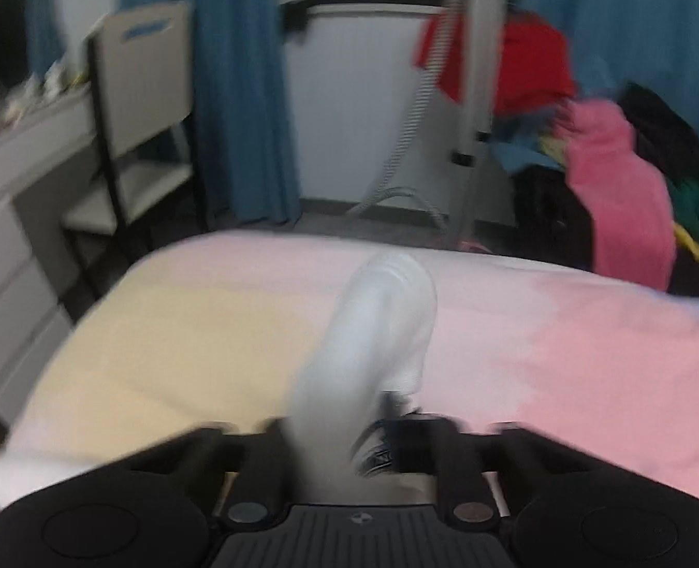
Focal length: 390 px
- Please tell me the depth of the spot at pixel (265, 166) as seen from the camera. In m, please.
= 1.484
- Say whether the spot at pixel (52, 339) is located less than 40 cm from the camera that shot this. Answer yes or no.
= no
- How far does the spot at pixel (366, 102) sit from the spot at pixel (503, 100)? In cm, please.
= 58.5
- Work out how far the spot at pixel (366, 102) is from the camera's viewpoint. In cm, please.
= 131.8
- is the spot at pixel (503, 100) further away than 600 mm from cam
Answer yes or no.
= yes
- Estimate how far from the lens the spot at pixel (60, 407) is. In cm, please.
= 21.5
